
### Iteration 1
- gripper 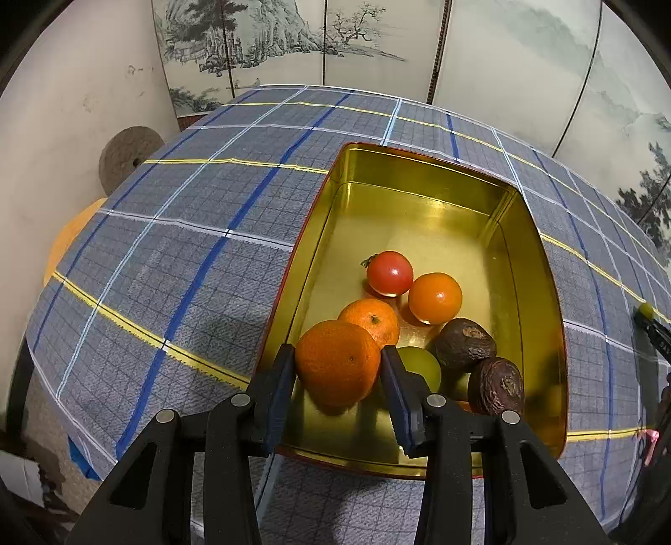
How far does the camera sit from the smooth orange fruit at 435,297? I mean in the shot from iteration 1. 150 mm
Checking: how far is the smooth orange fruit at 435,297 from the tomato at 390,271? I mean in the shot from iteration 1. 34 mm

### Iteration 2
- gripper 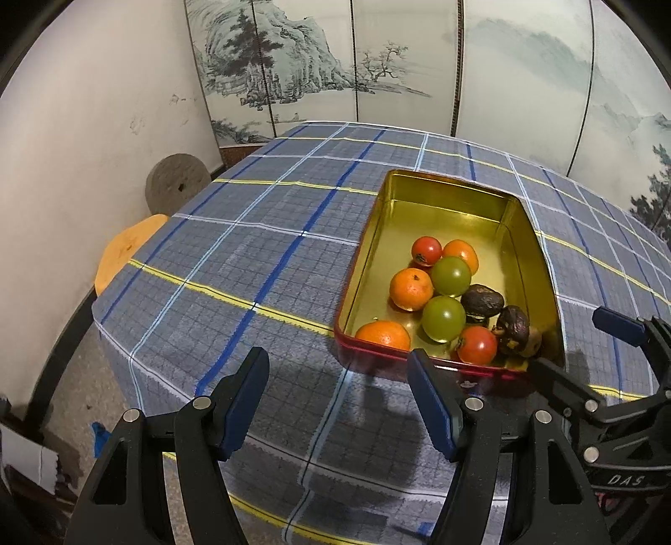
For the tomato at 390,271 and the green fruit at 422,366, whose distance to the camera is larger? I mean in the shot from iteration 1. The tomato
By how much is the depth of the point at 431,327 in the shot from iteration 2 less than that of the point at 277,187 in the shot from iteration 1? 57 mm
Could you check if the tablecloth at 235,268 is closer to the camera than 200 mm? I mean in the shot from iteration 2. No
